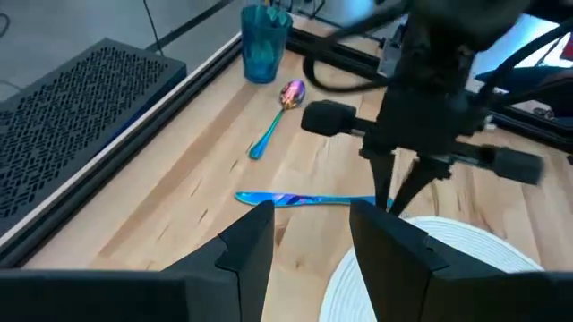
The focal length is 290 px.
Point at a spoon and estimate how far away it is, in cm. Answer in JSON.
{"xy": [291, 97], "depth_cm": 51.2}
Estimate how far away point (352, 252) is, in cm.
36.3
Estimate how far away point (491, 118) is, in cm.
60.2
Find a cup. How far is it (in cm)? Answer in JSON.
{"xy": [265, 21], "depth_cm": 51.2}
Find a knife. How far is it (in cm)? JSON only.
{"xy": [285, 199], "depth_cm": 39.5}
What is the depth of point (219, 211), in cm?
36.6
